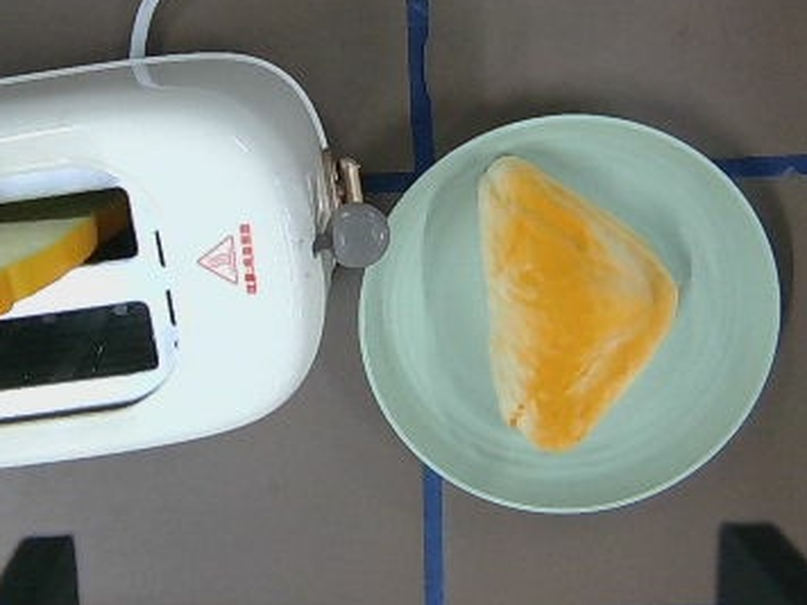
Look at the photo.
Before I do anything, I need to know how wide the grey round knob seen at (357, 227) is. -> Width-wise, the grey round knob seen at (357, 227) comes in at 2 cm.
